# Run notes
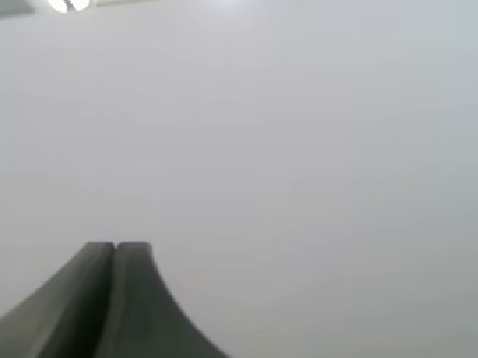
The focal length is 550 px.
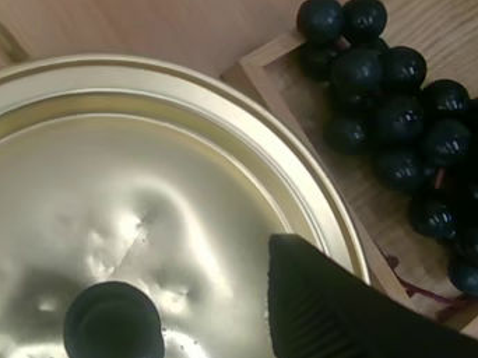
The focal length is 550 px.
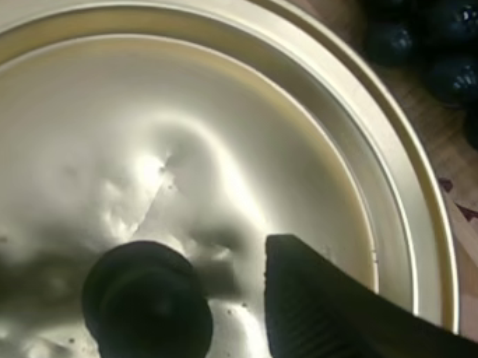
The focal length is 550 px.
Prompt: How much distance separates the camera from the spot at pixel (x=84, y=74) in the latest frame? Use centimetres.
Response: 13.3 cm

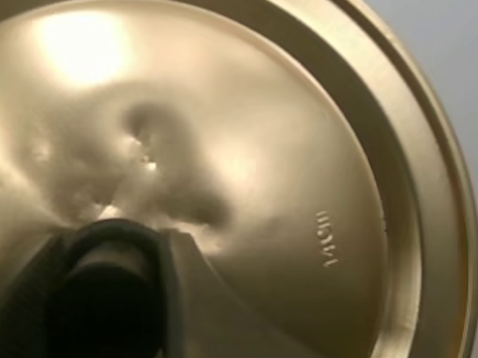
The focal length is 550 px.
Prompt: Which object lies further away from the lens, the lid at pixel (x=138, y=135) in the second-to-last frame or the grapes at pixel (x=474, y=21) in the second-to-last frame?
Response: the grapes

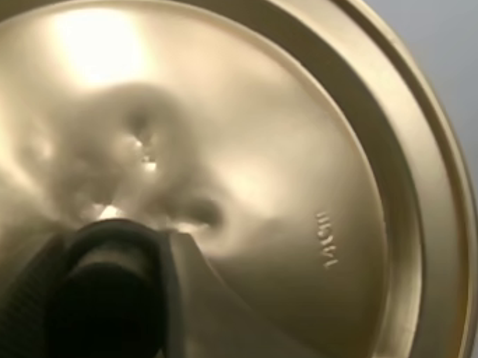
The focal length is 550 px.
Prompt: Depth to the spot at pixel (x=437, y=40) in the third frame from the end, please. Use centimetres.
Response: 19.6 cm

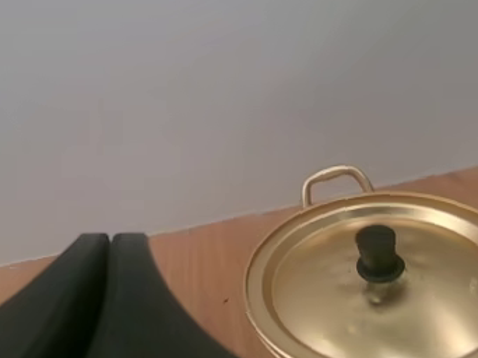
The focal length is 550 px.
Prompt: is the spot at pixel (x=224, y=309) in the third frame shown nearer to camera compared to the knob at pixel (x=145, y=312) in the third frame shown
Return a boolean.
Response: false

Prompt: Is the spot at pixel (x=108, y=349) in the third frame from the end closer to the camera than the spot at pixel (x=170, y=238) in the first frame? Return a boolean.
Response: true

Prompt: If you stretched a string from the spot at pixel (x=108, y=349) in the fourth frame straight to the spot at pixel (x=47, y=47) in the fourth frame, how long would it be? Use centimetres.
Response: 9.1 cm

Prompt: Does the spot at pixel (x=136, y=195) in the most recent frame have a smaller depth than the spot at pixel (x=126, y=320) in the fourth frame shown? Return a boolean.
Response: false

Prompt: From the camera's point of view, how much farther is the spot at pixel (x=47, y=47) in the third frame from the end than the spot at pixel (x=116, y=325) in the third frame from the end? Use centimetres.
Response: 4.2 cm

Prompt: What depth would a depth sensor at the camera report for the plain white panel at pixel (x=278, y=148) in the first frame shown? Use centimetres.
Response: 61.6 cm

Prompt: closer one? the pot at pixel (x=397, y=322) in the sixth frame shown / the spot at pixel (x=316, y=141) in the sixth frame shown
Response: the pot at pixel (x=397, y=322) in the sixth frame shown

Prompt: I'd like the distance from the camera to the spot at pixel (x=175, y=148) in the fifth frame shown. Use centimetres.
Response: 15.9 cm

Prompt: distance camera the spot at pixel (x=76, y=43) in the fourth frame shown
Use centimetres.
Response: 15.6 cm

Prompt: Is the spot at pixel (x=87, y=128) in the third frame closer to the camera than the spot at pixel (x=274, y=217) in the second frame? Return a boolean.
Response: true

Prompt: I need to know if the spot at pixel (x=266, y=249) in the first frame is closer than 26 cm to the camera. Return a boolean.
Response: false

